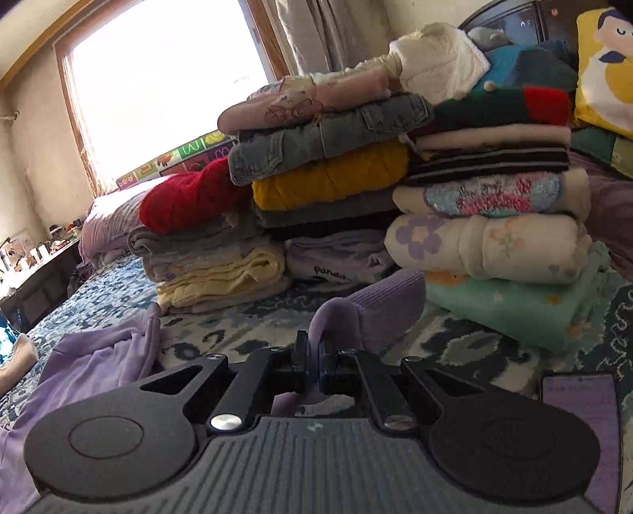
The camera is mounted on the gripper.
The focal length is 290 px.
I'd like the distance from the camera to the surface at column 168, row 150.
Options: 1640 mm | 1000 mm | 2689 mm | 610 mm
1640 mm

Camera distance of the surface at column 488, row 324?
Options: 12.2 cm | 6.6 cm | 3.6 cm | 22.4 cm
22.4 cm

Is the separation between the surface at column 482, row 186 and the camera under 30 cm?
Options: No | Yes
Yes

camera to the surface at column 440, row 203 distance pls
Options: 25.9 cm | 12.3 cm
25.9 cm

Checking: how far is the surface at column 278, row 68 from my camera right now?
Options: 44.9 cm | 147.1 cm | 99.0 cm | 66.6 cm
147.1 cm

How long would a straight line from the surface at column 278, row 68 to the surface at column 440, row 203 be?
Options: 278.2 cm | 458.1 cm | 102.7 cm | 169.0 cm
169.0 cm

